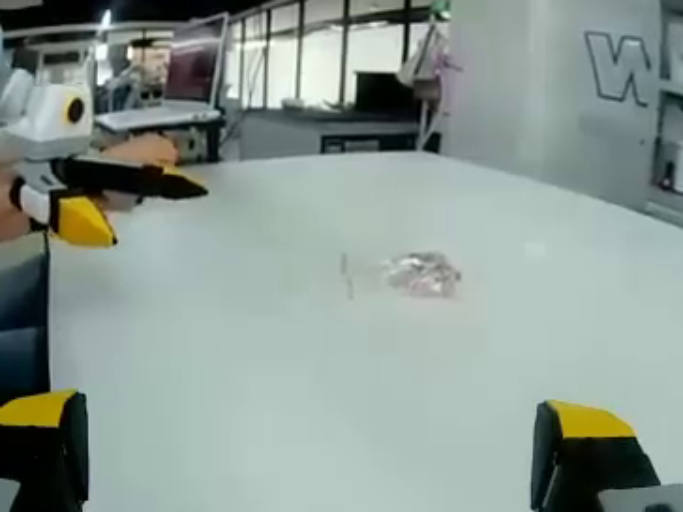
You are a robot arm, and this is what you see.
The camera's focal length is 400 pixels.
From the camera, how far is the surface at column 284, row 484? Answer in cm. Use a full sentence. The surface at column 284, row 484 has a depth from the camera of 18.8 cm.
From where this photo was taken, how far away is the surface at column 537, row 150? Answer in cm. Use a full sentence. The estimated depth of the surface at column 537, row 150 from the camera is 252.5 cm.
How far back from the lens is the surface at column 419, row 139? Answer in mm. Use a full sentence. The surface at column 419, row 139 sits 3009 mm from the camera.
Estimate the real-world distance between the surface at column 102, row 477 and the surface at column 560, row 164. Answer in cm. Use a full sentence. The estimated distance from the surface at column 560, row 164 to the surface at column 102, row 477 is 300.3 cm.
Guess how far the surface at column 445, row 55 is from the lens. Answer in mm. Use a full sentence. From the lens, the surface at column 445, row 55 is about 2668 mm away.
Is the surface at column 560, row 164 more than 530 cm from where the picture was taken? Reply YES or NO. NO.
